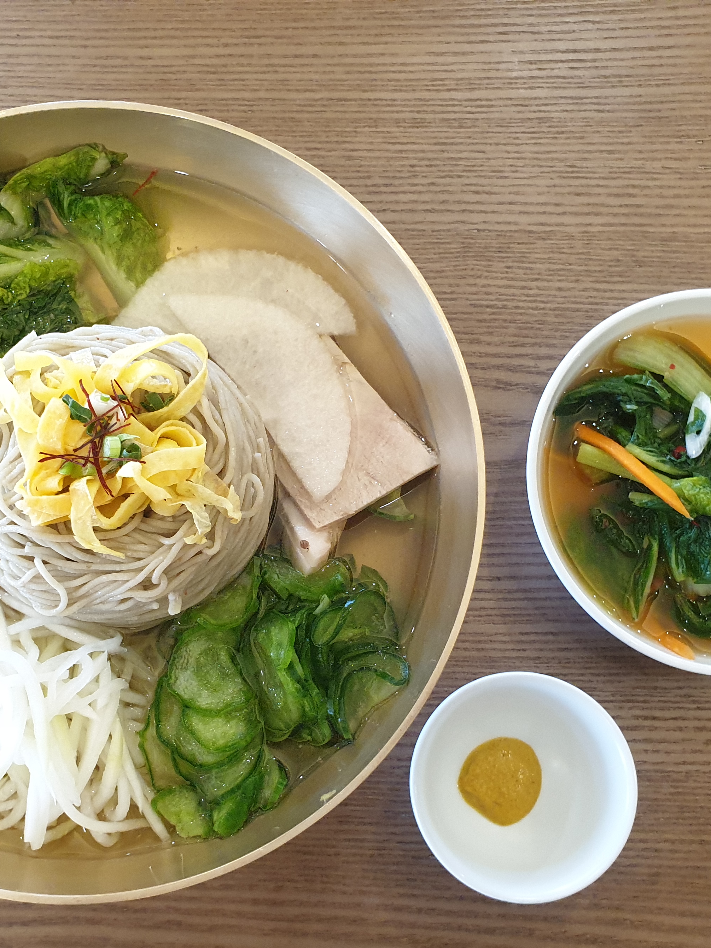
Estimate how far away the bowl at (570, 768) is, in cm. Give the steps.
Edge pixels: (523, 671), (523, 903)
Physical span ≈ 7.7 cm
Span in pixels = 903 − 671 = 232 px
Focal length ≈ 1070 px
Distance from the camera = focal length × physical span / span in pixels = 1070 × 7.7 / 232 = 35.5 cm
